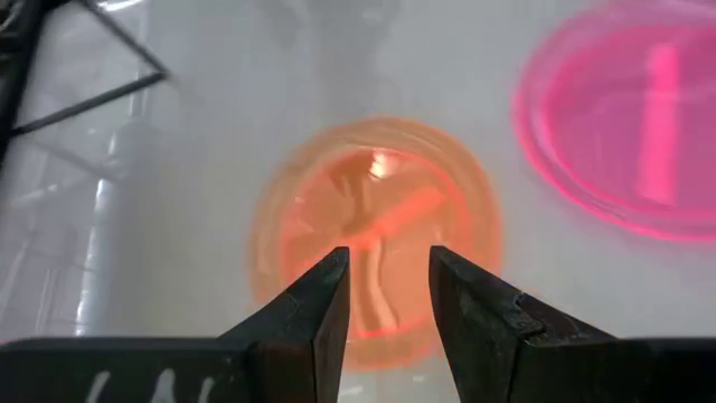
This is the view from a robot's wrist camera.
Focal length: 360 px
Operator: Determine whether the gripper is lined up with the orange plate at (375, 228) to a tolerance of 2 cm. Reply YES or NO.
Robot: NO
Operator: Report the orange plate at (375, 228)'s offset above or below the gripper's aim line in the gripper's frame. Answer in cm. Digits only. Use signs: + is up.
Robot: -3.8
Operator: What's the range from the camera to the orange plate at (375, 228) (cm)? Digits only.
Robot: 23.1
